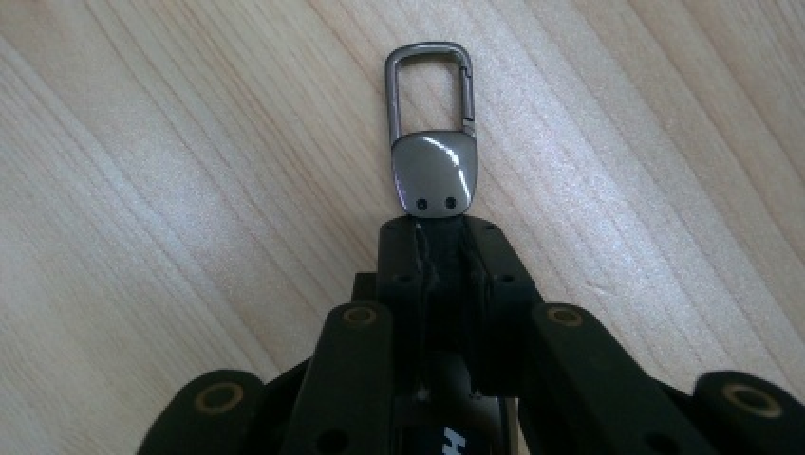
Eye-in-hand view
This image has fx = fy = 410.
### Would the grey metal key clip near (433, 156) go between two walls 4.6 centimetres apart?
Yes.

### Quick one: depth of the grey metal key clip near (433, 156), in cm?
8.4 centimetres.

